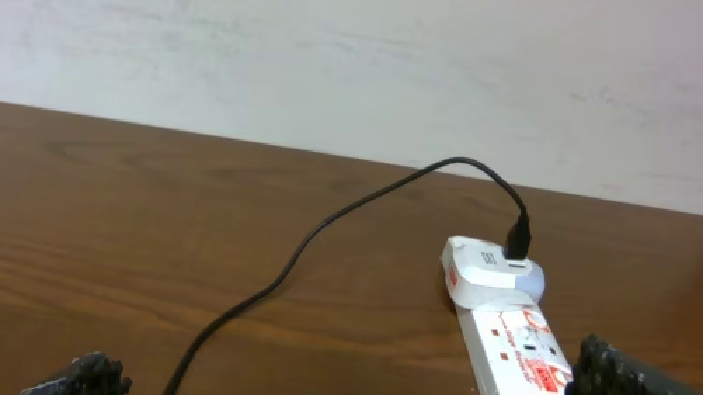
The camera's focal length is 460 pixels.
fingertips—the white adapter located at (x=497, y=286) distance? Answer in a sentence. The gap between the jaw tips and the white adapter is about 27.2 cm.
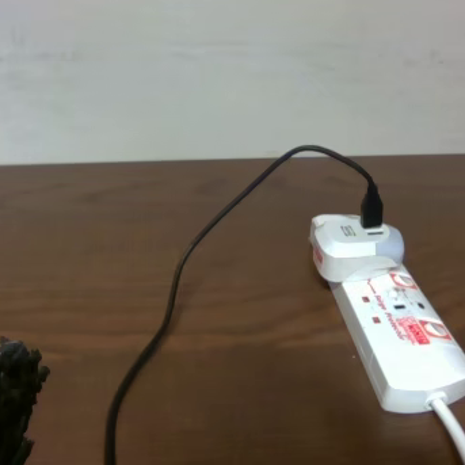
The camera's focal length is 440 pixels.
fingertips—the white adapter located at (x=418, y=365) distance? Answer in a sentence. The gap between the jaw tips and the white adapter located at (x=418, y=365) is about 22.1 cm.
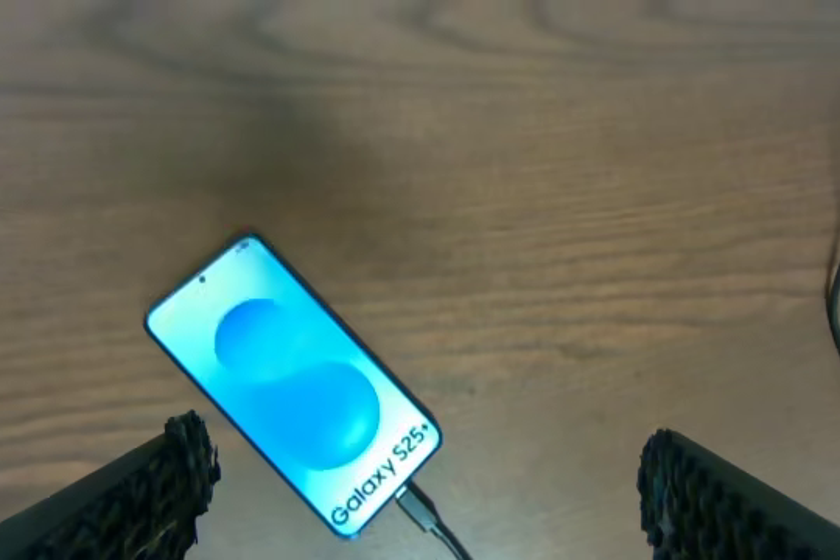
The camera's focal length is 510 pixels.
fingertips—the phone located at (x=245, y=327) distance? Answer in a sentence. The gap between the jaw tips and the phone is about 19.8 cm.
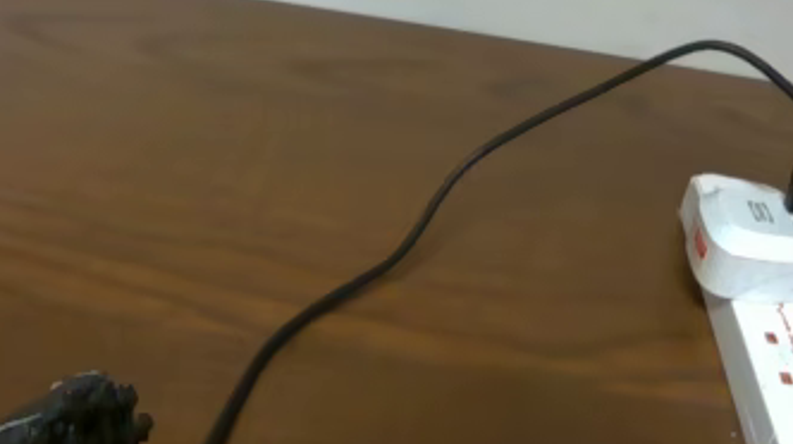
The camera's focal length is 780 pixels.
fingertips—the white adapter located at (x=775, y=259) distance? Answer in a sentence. The gap between the jaw tips and the white adapter is about 27.2 cm.
